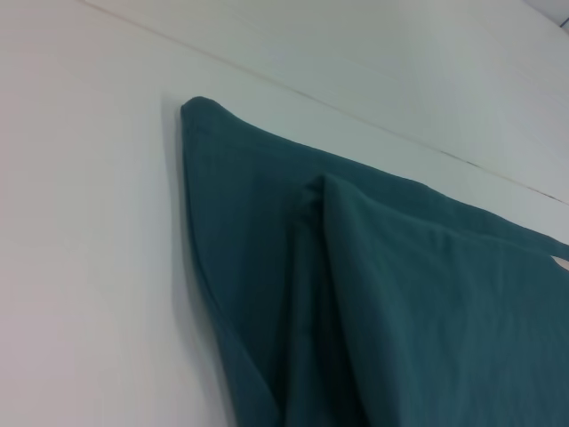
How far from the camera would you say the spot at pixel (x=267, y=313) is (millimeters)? Approx. 239 millimeters.
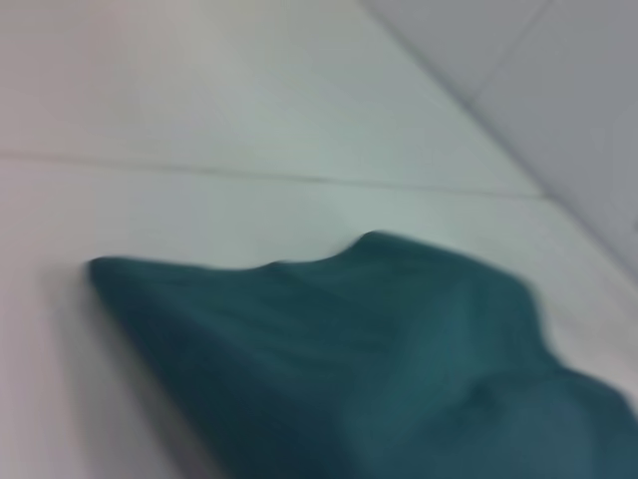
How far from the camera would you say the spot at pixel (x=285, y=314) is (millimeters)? Approx. 355 millimeters.
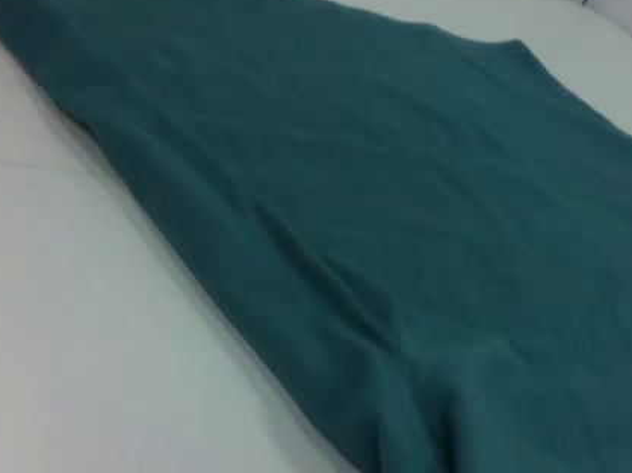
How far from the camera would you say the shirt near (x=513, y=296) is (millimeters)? Approx. 428 millimeters.
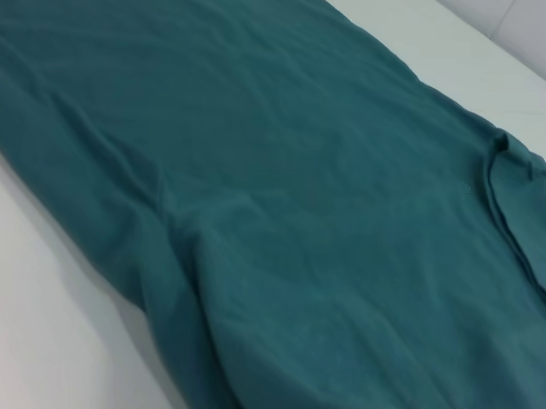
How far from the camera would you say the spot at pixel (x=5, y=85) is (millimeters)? Approx. 351 millimeters.
